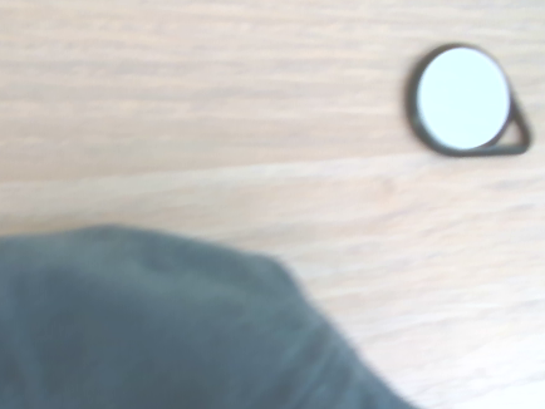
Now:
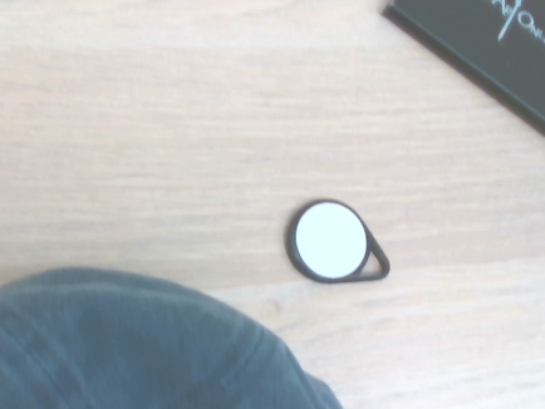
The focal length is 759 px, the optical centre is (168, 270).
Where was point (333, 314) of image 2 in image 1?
[457, 196]
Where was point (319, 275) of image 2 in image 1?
[445, 145]
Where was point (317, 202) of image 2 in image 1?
[448, 47]
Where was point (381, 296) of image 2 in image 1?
[518, 177]
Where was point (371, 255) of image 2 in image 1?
[512, 121]
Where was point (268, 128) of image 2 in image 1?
out of view
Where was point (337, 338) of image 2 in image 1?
[460, 227]
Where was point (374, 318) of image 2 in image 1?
[508, 203]
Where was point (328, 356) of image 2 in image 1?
[447, 250]
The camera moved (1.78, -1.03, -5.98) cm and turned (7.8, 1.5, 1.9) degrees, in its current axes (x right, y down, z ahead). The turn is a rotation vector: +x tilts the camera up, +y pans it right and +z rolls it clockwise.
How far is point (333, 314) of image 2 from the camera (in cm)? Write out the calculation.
Same point in image 1: (457, 196)
Lens distortion: small
Without the rotation = (457, 196) rotated by (-7.8, -1.5, -1.9) degrees = (432, 291)
Disparity in x = 432 - 333 = 99 px
Pixels from centre = 432 - 168 = 264 px
Depth = (focal length · move right - pixels from centre · move ahead) / disparity = (759 · 1.78 - 264 · (-5.98)) / 99 = (1351.02 - (-1578.72)) / 99 = 2929.74 / 99 = 29.6 cm
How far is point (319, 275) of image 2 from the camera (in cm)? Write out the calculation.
Same point in image 1: (445, 145)
Lens distortion: small
Without the rotation = (445, 145) rotated by (-7.8, -1.5, -1.9) degrees = (417, 242)
Disparity in x = 417 - 319 = 98 px
Pixels from centre = 417 - 168 = 249 px
Depth = (focal length · move right - pixels from centre · move ahead) / disparity = (759 · 1.78 - 249 · (-5.98)) / 98 = (1351.02 - (-1489.02)) / 98 = 2840.04 / 98 = 29.0 cm
